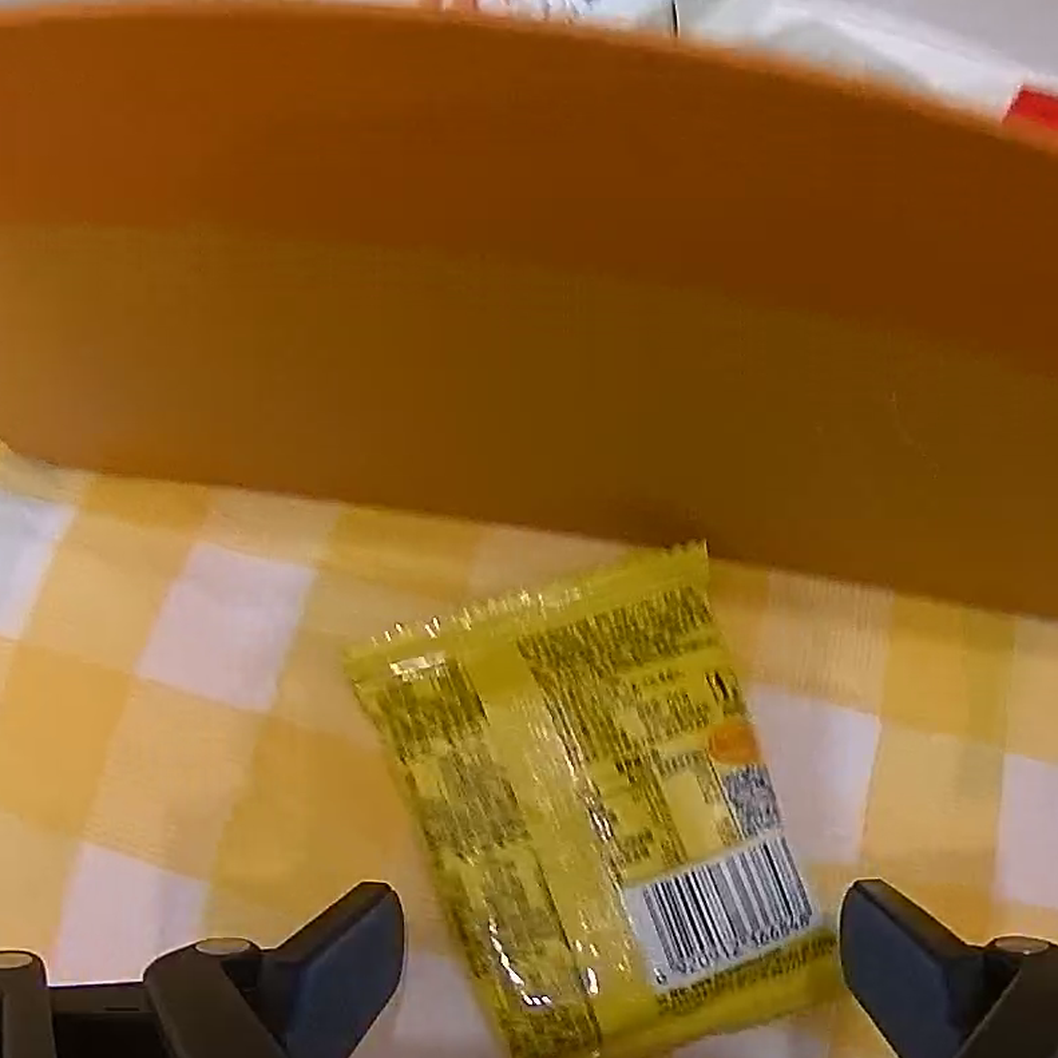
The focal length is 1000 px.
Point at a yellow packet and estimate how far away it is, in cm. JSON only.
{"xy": [567, 738], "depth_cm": 16.7}
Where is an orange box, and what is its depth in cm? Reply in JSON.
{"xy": [197, 225], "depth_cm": 11.4}
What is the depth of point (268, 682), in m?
0.174
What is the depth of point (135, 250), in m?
0.119
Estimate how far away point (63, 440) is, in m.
0.170
